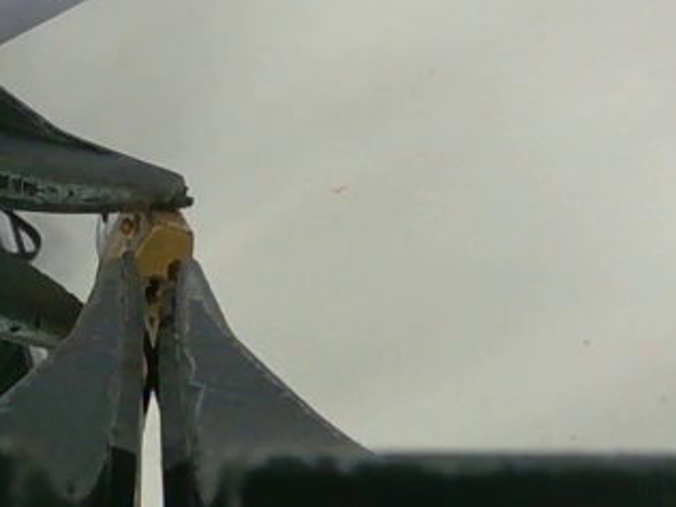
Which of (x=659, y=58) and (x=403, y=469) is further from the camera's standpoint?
(x=659, y=58)

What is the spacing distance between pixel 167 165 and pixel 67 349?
52.8 cm

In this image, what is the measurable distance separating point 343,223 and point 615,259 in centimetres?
14.9

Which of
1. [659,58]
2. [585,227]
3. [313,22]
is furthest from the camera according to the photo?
[313,22]

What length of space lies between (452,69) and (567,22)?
0.253 ft

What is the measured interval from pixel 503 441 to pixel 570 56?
0.249m

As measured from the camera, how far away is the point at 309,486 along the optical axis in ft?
0.114

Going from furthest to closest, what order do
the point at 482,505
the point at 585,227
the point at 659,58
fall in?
1. the point at 659,58
2. the point at 585,227
3. the point at 482,505

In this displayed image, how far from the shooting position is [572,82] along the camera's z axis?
0.590m

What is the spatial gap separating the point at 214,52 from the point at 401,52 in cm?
13.5

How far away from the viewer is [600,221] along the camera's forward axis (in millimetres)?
540

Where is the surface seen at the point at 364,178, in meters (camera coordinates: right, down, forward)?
(0.014, -0.047, 0.582)

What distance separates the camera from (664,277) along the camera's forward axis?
51.7 centimetres

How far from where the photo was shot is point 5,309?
0.160 meters

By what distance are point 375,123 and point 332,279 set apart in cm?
11.4

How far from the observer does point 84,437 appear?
7.8cm

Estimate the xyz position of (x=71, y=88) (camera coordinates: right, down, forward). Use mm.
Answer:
(-201, -124, 673)

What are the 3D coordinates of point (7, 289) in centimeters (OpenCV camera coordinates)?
(-6.0, 0.7, 16.1)

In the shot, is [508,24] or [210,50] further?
[210,50]

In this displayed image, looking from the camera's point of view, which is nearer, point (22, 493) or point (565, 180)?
point (22, 493)

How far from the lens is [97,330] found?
0.107m

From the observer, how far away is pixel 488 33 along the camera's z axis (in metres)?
0.620

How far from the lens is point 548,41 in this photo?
609 millimetres
